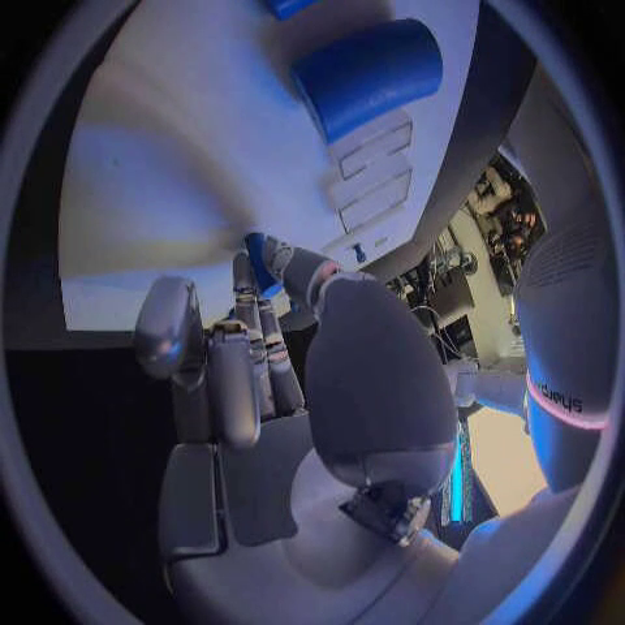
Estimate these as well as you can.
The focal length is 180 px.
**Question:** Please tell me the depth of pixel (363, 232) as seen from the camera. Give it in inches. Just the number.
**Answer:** 7.7

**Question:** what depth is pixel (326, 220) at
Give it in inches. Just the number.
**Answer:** 6.3

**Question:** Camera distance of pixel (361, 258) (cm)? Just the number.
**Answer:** 21.6

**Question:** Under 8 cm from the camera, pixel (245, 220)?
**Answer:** nope

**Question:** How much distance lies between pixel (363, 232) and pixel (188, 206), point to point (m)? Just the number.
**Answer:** 0.179

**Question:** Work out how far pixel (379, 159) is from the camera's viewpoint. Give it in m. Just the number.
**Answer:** 0.096

